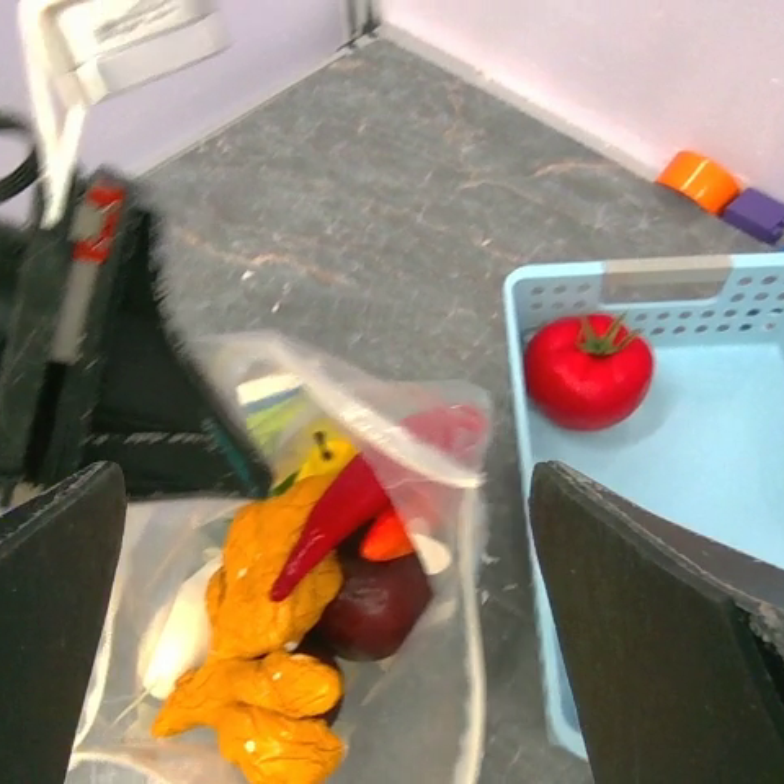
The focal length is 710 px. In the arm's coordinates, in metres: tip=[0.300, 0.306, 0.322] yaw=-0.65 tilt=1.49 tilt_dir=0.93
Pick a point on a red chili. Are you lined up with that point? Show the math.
Red chili: pixel (340, 512)
Spot straight below the gripper: (391, 727)
Offset right in the picture: about -0.012 m
Offset up in the picture: about 0.055 m
Picture right, in the arm's axes = (cos(yaw), sin(yaw)) = (cos(-0.65), sin(-0.65)) = (0.796, -0.605)
Picture up, in the arm's axes = (-sin(yaw), cos(yaw)) = (0.605, 0.796)
Move = offset right * picture right + offset up * picture up = -0.012 * (0.796, -0.605) + 0.055 * (0.605, 0.796) = (0.024, 0.051) m
Target = tip + move = (0.300, 0.306) + (0.024, 0.051) = (0.324, 0.357) m
Length of the move = sqrt(0.024^2 + 0.051^2) = 0.056 m
Lined up (within 0.02 m)? 0.056 >= 0.02, so no
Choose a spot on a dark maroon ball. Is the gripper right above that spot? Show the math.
Dark maroon ball: pixel (376, 603)
Spot straight below the gripper: (391, 727)
Offset right in the picture: about 0.000 m
Offset up in the picture: about 0.029 m
Picture right, in the arm's axes = (cos(yaw), sin(yaw)) = (cos(-0.65), sin(-0.65)) = (0.796, -0.605)
Picture up, in the arm's axes = (-sin(yaw), cos(yaw)) = (0.605, 0.796)
Move = offset right * picture right + offset up * picture up = 0.000 * (0.796, -0.605) + 0.029 * (0.605, 0.796) = (0.018, 0.023) m
Target = tip + move = (0.300, 0.306) + (0.018, 0.023) = (0.318, 0.329) m
Length of the move = sqrt(0.018^2 + 0.023^2) = 0.029 m
Lined up (within 0.02 m)? 0.029 >= 0.02, so no
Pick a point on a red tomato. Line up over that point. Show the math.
Red tomato: pixel (590, 369)
Spot straight below the gripper: (391, 727)
Offset right in the picture: about 0.136 m
Offset up in the picture: about 0.193 m
Picture right, in the arm's axes = (cos(yaw), sin(yaw)) = (cos(-0.65), sin(-0.65)) = (0.796, -0.605)
Picture up, in the arm's axes = (-sin(yaw), cos(yaw)) = (0.605, 0.796)
Move = offset right * picture right + offset up * picture up = 0.136 * (0.796, -0.605) + 0.193 * (0.605, 0.796) = (0.225, 0.071) m
Target = tip + move = (0.300, 0.306) + (0.225, 0.071) = (0.525, 0.377) m
Length of the move = sqrt(0.225^2 + 0.071^2) = 0.236 m
Lined up already (within 0.02 m)? 0.236 >= 0.02, so no
